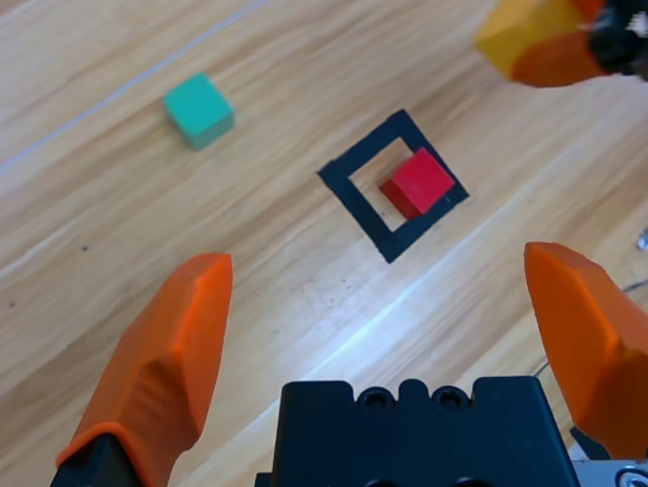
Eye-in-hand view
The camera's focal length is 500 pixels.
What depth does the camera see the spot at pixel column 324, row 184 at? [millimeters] 438 mm
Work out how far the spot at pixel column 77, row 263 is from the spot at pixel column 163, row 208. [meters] 0.079 m
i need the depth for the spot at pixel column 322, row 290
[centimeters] 43.0 cm
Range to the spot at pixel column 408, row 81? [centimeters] 45.8 cm
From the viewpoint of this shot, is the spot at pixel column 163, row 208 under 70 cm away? yes
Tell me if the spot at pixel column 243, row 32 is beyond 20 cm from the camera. yes
